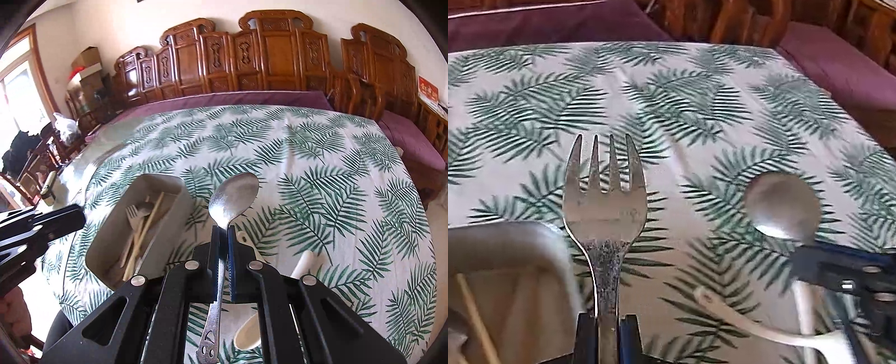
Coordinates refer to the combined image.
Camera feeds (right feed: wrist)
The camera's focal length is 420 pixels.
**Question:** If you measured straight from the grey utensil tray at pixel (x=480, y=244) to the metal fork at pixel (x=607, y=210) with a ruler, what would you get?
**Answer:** approximately 0.187 m

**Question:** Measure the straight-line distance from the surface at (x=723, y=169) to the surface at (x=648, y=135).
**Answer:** approximately 0.096 m

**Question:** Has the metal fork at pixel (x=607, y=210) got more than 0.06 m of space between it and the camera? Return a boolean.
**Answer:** true

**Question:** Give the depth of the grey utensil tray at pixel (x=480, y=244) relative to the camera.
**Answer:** approximately 0.276 m

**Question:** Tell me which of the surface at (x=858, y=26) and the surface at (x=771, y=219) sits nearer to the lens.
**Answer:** the surface at (x=771, y=219)

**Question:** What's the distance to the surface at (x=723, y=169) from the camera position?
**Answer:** approximately 0.463 m

